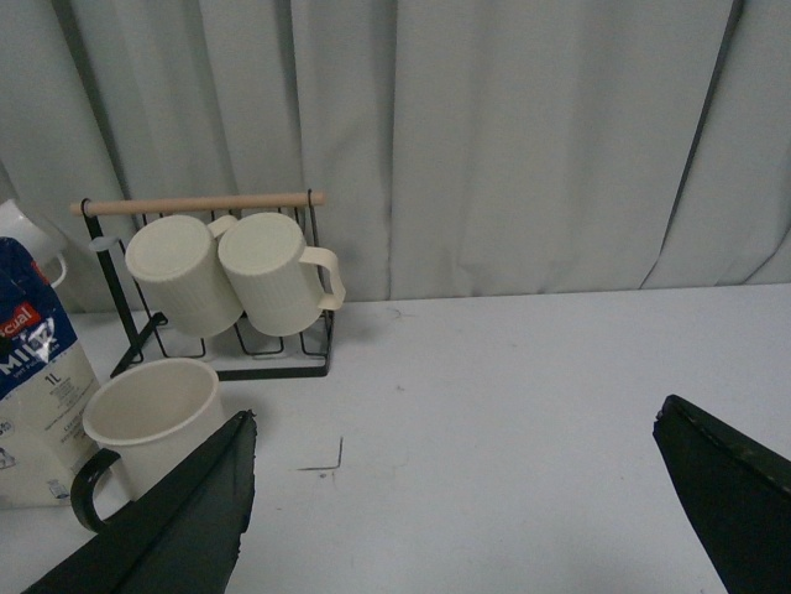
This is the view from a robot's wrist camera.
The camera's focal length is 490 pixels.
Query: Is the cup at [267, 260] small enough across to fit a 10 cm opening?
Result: yes
